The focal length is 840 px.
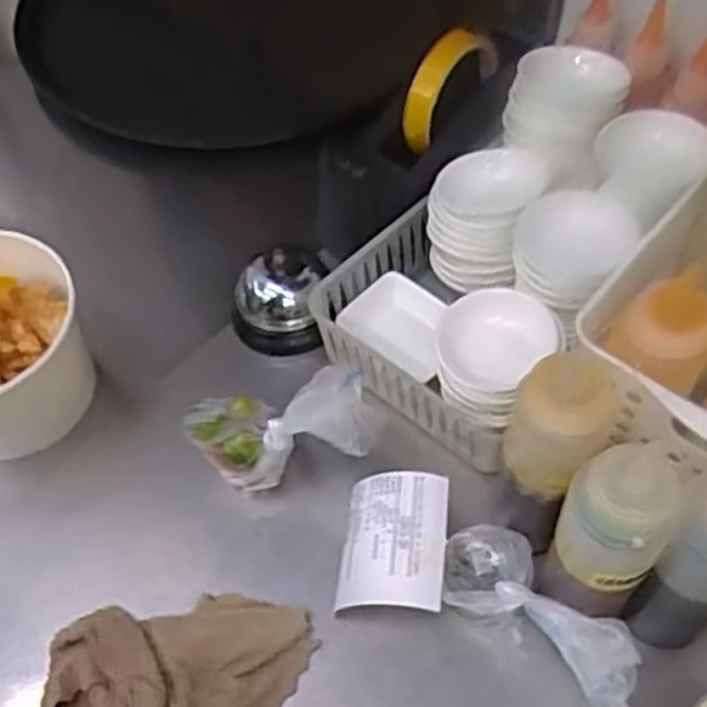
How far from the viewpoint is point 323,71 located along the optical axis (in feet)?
3.228

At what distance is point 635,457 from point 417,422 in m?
0.210

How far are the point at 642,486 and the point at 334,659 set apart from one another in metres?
0.214

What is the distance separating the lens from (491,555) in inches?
18.24

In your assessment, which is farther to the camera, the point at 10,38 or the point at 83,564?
the point at 10,38

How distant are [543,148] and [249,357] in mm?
242

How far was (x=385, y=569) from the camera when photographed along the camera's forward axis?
1.476 feet

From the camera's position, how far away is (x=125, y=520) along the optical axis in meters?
0.534

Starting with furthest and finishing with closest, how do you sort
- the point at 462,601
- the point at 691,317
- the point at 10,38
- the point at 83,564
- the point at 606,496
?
1. the point at 10,38
2. the point at 83,564
3. the point at 462,601
4. the point at 691,317
5. the point at 606,496

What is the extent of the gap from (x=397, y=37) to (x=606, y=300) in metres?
0.633

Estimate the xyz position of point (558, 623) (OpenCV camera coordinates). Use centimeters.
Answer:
(10.3, 13.7, 40.8)

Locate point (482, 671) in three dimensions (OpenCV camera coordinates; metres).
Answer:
(0.072, 0.177, 0.449)

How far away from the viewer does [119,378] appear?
1.941ft

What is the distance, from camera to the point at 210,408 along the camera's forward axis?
0.499 metres

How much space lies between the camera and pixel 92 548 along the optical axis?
52.3 cm

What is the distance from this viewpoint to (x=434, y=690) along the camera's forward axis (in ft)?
1.458

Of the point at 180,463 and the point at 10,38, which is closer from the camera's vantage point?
the point at 180,463

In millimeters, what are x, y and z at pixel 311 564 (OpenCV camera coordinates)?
(-25, 127, 493)

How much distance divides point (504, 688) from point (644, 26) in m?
0.419

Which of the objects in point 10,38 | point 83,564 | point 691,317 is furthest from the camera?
point 10,38

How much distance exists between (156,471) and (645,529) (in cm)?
33.2

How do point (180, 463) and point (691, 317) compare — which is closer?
point (691, 317)

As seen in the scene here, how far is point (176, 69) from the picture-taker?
3.154ft
